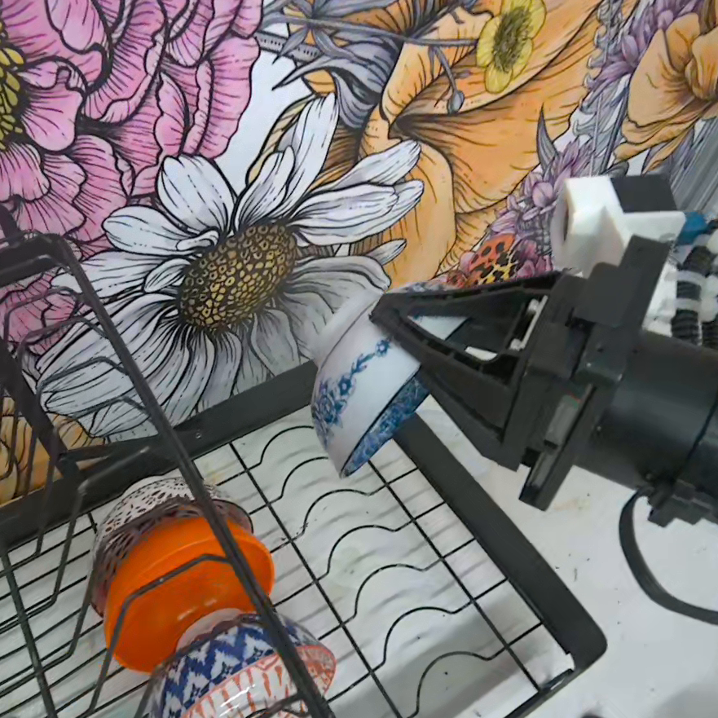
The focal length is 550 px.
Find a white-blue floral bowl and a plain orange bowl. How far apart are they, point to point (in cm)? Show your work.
White-blue floral bowl: pixel (352, 402), depth ≈ 26.1 cm
Plain orange bowl: pixel (183, 588), depth ≈ 33.5 cm
Gap in the image plane ≈ 13.9 cm
Depth gap = 33.5 − 26.1 = 7.4 cm
Total distance = √(gap in the image plane² + depth gap²) = √(13.9² + 7.4²) = 15.7 cm
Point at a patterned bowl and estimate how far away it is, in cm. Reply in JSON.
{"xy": [242, 715], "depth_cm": 28.1}
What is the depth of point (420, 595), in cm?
40.4
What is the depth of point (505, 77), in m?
0.421
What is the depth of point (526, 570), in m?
0.378
